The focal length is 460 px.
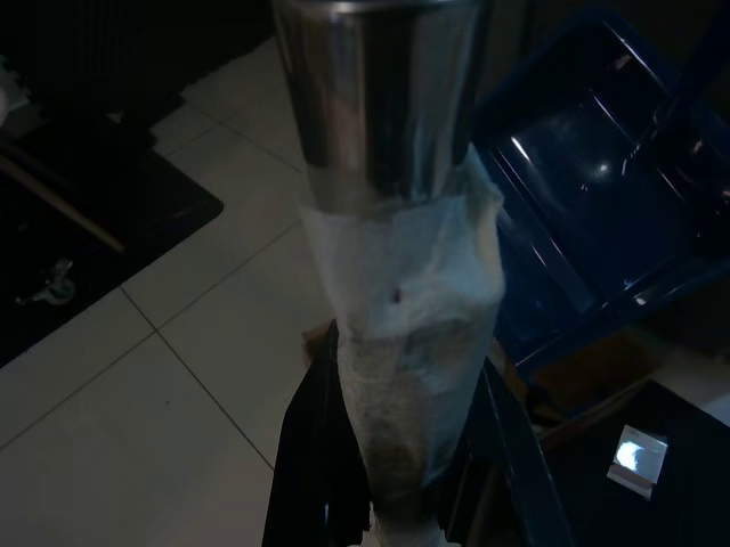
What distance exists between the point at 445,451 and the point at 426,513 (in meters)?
0.019

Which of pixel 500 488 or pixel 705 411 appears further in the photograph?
pixel 705 411

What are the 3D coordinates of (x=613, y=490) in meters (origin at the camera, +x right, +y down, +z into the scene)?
(0.461, 0.402, 0.839)

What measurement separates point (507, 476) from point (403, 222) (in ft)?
0.124

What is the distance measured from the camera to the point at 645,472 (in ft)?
2.757

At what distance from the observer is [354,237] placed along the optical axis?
0.068 m

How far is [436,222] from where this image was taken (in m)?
0.065

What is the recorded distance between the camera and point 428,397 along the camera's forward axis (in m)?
0.059

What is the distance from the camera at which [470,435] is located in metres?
0.063

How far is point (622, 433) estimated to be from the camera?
88.0 cm

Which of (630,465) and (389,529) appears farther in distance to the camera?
(630,465)

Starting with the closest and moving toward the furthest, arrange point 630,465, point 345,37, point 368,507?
1. point 345,37
2. point 368,507
3. point 630,465

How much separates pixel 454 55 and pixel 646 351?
948 millimetres

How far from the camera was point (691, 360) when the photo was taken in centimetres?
92.8

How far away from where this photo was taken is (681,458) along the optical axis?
2.761ft

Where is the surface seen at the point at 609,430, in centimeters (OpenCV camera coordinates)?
(47.9, 30.5, 88.6)
